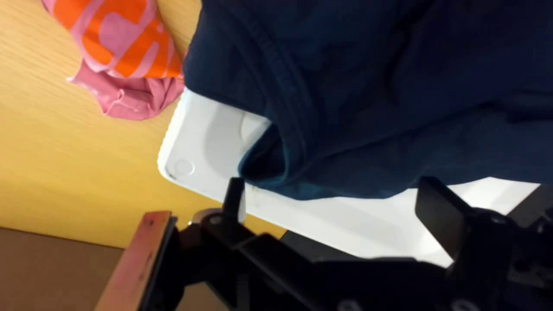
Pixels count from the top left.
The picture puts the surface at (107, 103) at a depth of 35 centimetres.
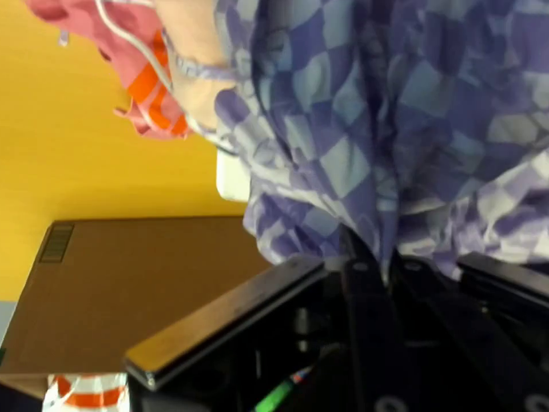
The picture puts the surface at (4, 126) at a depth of 57 centimetres.
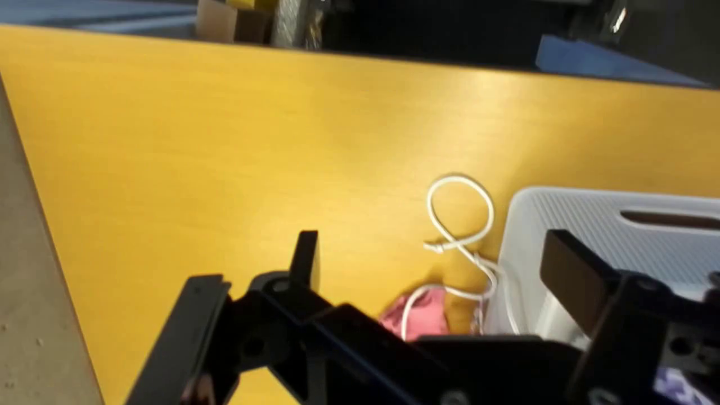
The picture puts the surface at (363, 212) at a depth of 54 centimetres.
